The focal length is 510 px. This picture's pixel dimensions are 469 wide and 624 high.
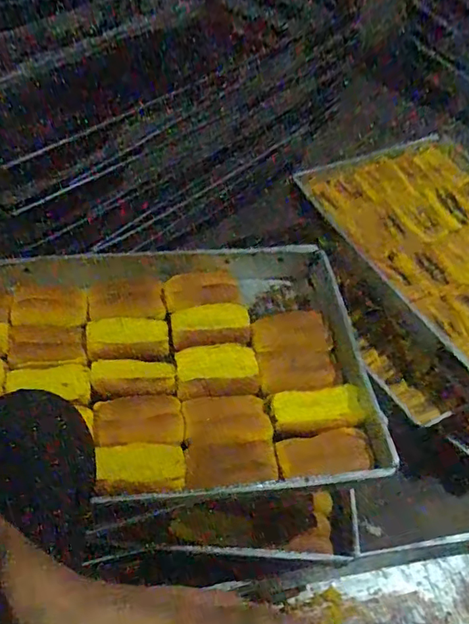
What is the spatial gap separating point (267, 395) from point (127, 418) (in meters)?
0.19

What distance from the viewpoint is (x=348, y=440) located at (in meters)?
0.64

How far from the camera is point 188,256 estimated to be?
0.79 meters

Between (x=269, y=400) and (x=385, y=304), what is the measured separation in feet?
1.24

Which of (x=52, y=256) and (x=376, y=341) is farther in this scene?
(x=376, y=341)

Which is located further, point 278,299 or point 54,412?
point 278,299

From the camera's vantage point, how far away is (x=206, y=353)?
2.303 ft

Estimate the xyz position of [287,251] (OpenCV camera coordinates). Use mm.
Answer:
(79, -88, 855)

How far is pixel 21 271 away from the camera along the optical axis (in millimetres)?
707

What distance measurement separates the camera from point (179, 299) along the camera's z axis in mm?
785

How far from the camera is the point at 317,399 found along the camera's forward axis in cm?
66.3

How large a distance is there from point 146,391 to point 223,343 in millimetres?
131

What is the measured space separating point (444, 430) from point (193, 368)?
1.389 ft

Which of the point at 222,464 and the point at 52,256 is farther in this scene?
the point at 52,256

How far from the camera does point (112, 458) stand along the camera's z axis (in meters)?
0.58

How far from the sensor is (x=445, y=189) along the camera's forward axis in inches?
47.48

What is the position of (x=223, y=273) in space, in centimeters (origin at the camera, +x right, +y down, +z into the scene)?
(-2.0, -5.4, 81.0)

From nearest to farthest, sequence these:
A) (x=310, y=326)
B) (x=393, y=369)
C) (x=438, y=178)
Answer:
(x=310, y=326), (x=393, y=369), (x=438, y=178)

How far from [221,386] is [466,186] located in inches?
31.36

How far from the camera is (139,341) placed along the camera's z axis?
0.70 m

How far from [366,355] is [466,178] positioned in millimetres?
524

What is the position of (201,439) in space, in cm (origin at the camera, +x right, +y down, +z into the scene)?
(-4.2, 16.3, 62.7)

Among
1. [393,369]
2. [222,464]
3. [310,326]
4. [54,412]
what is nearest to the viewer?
[54,412]
